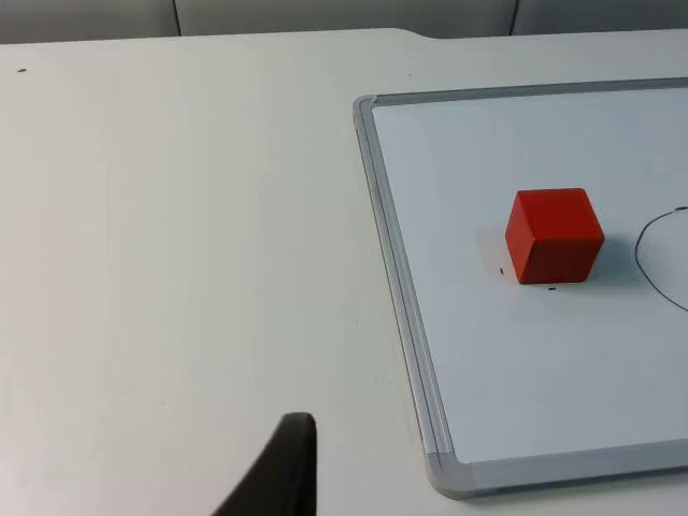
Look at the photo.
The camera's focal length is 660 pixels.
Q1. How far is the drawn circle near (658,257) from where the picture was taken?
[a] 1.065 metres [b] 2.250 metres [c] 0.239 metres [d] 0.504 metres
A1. d

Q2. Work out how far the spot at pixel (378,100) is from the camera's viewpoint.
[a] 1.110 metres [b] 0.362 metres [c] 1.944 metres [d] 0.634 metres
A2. d

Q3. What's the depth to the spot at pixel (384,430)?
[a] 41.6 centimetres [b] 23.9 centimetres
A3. a

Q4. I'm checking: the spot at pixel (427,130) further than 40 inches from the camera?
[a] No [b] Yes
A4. a

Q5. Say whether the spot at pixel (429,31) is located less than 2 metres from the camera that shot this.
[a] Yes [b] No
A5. a

